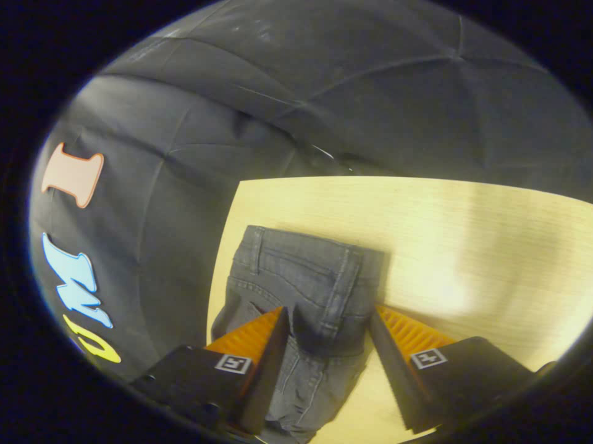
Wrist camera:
1. Compare the depth of the light wooden table at <472, 246> and the point at <184, 298>. Which is farther?
point at <184, 298>
2. Which is closest to the camera between the point at <241, 202> and the point at <330, 275>?
point at <330, 275>
3. Estimate the true distance between the light wooden table at <472, 246> and the point at <424, 338>. [cm]
9.8
4. Who's closer to the camera, the point at <210, 253> or the point at <369, 325>?
point at <369, 325>
5. Guess how far the point at <424, 338> is from the lens. [cm]
7.0
6. The point at <201, 215> — depth in cm?
55.5
7. I'd like to know the distance between the point at <210, 253> and the point at <184, 298>. [cm]
18.9
8. Find the real distance, not the image one, between the point at <201, 215> and the point at <330, 275>. [cm]
52.6
